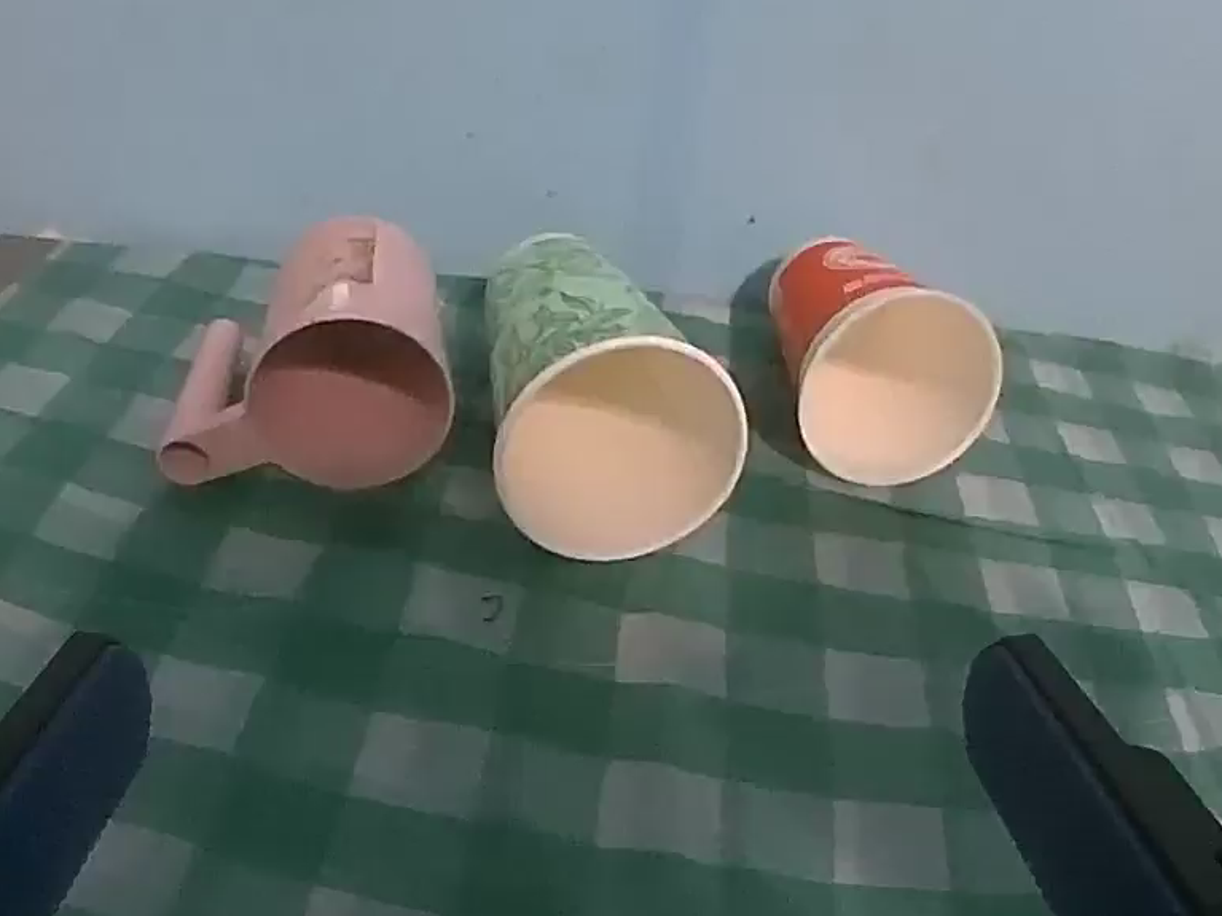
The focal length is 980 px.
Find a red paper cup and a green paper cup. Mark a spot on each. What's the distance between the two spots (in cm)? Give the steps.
Red paper cup: at (889, 360), depth ≈ 41.2 cm
Green paper cup: at (623, 432), depth ≈ 36.2 cm
Gap in the image plane ≈ 12.4 cm
Depth gap = 41.2 − 36.2 = 5.0 cm
Distance = √(gap in the image plane² + depth gap²) = √(12.4² + 5.0²) = 13.4 cm
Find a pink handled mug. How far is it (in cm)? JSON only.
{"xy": [349, 381], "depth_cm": 37.2}
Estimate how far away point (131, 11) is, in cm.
44.0
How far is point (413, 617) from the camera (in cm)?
30.9
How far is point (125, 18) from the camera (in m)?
0.442
